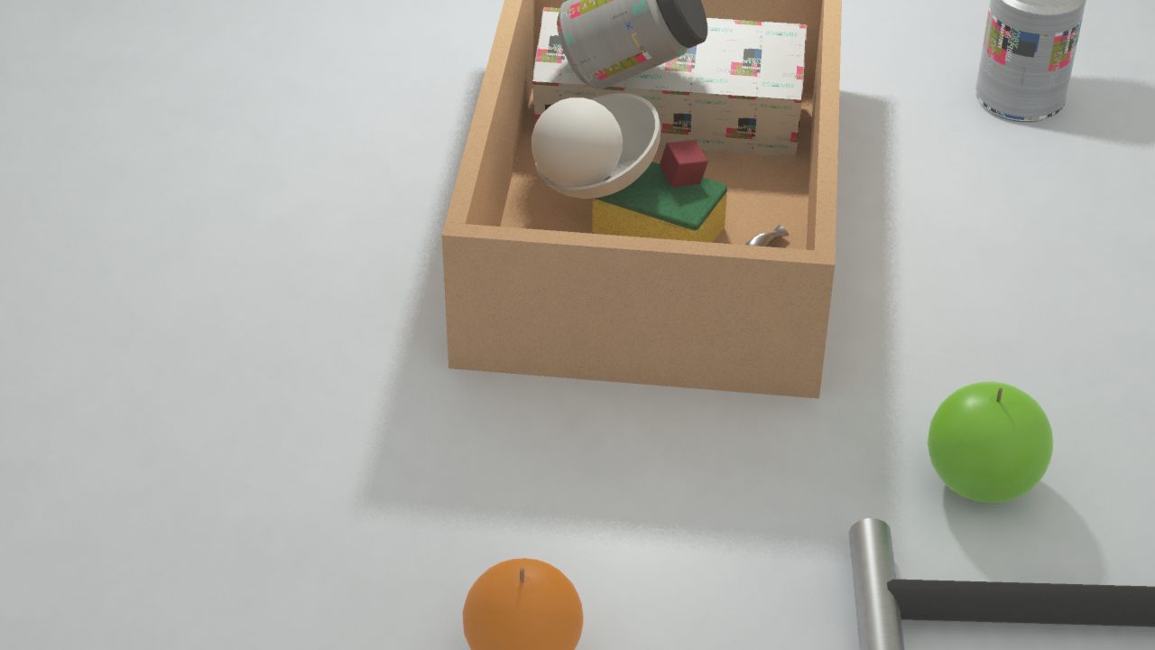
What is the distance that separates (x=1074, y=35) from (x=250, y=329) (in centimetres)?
68.9

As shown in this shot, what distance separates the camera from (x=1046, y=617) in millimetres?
1203

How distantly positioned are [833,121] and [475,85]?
0.366m

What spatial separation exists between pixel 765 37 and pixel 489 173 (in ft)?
0.885

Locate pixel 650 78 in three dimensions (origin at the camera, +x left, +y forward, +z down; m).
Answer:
(-0.056, 1.527, -0.191)

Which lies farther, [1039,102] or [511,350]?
[1039,102]

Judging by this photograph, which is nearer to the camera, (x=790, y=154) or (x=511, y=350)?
(x=511, y=350)

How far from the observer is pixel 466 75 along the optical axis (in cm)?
166.5

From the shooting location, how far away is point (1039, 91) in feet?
5.227

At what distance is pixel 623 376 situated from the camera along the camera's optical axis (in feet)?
4.517

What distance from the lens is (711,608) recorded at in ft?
4.024

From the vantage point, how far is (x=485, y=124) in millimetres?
1407

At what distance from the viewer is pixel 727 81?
4.997ft

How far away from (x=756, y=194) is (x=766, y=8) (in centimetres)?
16.4

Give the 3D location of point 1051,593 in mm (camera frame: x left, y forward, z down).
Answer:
(-289, 1203, 164)

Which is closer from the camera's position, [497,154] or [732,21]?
[497,154]

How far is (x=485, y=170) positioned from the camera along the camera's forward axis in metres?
1.396
